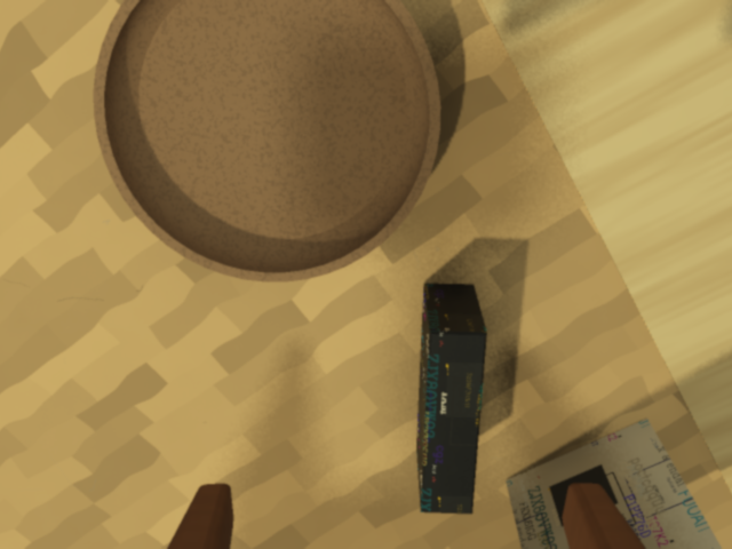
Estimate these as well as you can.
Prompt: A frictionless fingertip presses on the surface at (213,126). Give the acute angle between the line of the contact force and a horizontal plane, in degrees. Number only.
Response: 90

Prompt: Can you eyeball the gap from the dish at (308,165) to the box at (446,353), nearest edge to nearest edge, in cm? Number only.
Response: 2.8

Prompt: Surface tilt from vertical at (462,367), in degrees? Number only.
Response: 90

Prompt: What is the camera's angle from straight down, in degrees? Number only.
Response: 22

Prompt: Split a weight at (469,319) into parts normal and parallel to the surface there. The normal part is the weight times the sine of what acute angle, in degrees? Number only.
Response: 0

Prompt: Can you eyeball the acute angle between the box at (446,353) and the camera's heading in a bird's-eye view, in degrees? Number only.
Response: 2

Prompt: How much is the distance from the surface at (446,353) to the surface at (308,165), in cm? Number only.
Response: 8.1

